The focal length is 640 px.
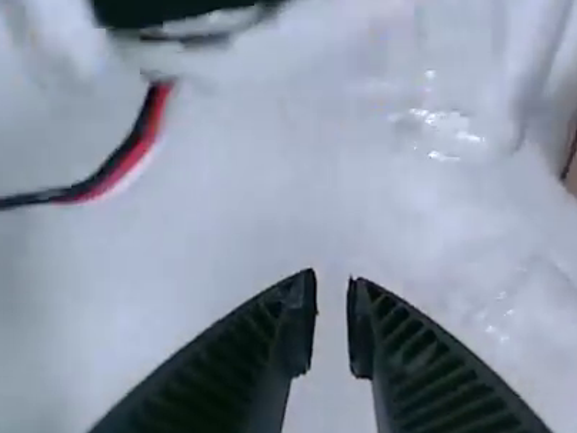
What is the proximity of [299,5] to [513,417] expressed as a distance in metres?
0.064

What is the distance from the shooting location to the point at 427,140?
10.89 inches

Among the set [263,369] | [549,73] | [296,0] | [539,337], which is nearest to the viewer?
[296,0]

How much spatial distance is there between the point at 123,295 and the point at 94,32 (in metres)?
0.197

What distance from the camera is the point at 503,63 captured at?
0.294 m

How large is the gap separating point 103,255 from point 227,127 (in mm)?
77

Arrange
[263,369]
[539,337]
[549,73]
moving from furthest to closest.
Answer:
1. [549,73]
2. [539,337]
3. [263,369]

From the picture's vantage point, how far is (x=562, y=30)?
0.979 ft

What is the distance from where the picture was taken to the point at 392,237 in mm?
253

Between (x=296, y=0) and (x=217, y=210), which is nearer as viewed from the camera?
(x=296, y=0)

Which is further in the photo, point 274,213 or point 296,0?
point 274,213

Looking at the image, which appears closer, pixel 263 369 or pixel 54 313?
pixel 263 369

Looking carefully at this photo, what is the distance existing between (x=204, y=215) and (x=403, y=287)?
0.089m

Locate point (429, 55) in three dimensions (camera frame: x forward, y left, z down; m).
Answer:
(0.303, -0.067, -0.078)

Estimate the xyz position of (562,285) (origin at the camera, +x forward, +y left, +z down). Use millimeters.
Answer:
(231, -102, 26)

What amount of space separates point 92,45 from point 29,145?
0.253 meters

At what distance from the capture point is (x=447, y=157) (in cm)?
27.0

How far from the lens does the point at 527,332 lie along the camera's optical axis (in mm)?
224

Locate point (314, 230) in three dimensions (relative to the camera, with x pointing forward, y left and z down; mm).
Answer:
(261, -11, 6)

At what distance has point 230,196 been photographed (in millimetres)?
276

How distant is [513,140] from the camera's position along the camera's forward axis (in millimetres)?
270

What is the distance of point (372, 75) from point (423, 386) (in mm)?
225

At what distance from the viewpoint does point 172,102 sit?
310 millimetres
